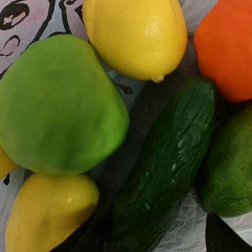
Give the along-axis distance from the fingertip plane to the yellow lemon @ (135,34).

26 millimetres

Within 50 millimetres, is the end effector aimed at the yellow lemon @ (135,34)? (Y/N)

N

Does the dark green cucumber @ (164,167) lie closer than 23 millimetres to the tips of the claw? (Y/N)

N

